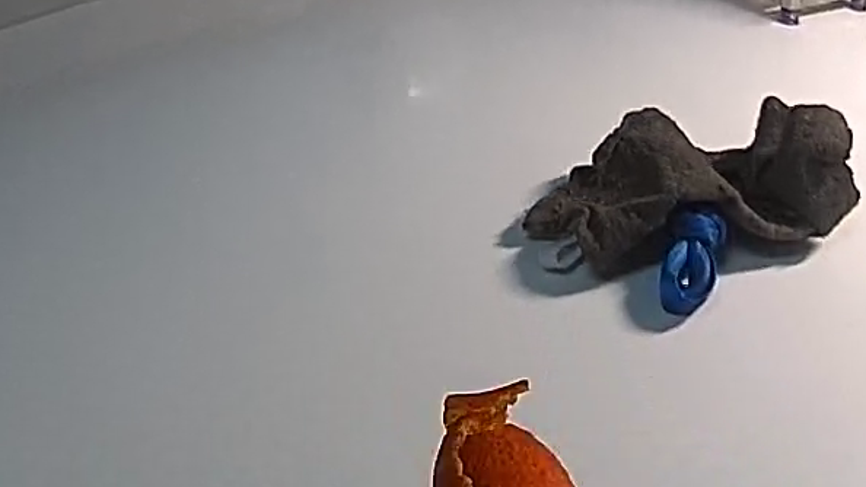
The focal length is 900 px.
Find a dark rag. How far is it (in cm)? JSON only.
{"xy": [785, 191], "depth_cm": 32.4}
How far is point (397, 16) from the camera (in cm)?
55.6
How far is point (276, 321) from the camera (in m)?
0.311
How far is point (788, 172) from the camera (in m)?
0.320
